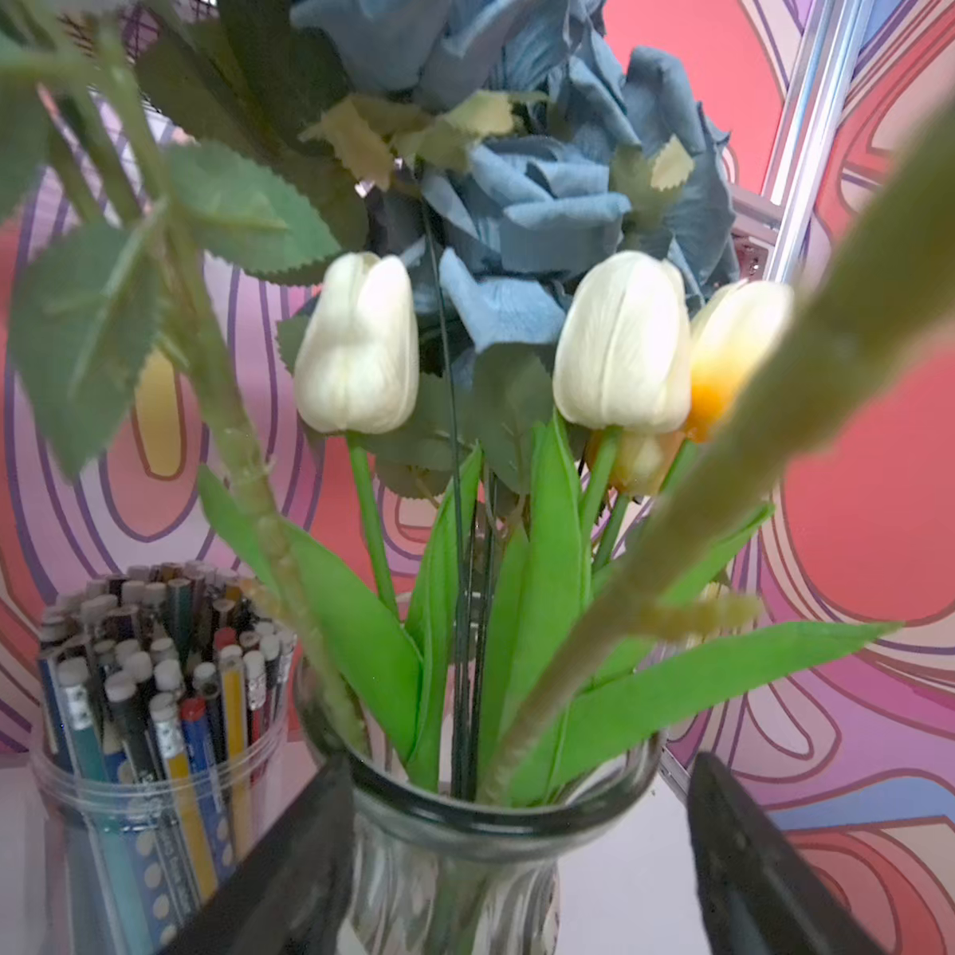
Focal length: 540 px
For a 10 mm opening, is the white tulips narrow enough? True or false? False
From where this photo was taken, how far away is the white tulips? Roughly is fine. 132 mm
